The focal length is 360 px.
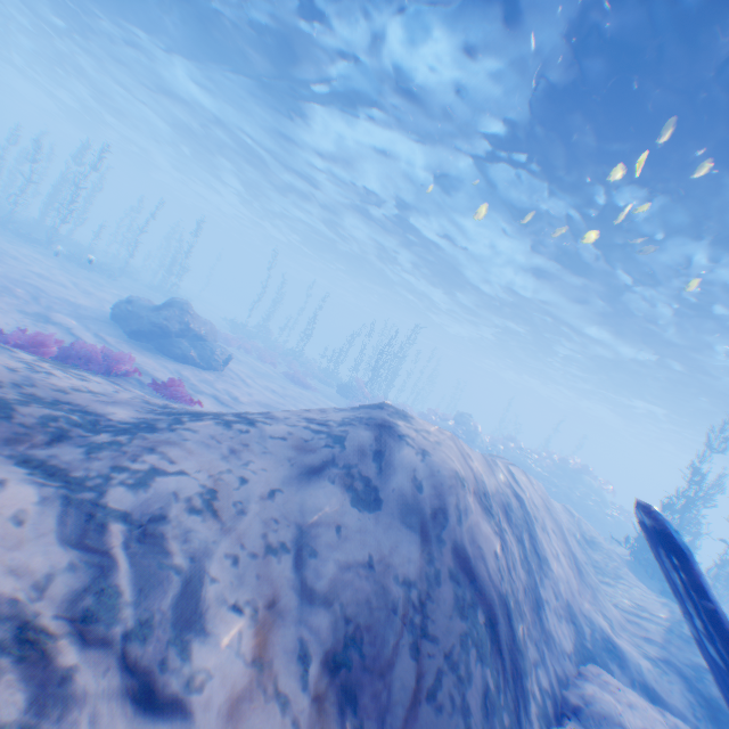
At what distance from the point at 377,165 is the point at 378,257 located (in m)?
16.4

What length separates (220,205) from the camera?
5094cm

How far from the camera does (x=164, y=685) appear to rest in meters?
2.28

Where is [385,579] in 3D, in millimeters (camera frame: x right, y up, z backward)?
(212, -2162, -3670)

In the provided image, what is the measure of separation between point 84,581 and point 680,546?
6727mm

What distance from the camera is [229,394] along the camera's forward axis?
523 inches

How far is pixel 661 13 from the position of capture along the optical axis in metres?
7.29

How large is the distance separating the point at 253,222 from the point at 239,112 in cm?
3122

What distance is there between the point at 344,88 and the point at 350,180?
764 cm

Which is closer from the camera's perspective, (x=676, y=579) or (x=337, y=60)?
(x=676, y=579)

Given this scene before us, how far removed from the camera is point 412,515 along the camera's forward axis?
436cm

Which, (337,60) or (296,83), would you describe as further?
(296,83)

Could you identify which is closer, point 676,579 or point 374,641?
point 374,641

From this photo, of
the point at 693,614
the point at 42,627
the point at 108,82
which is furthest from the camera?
the point at 108,82

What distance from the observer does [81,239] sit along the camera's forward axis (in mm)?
43250

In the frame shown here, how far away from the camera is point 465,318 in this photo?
4028 centimetres

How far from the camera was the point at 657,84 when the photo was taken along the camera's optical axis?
8539mm

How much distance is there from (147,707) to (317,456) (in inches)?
100

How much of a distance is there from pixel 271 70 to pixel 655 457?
83333 mm

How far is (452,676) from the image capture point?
11.8 ft

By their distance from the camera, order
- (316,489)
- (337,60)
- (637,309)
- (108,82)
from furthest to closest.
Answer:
(108,82) → (637,309) → (337,60) → (316,489)

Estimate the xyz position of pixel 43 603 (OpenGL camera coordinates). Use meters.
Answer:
(-1.95, -1.45, -2.21)

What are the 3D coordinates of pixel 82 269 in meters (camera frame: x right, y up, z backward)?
(-18.82, 6.35, -24.33)
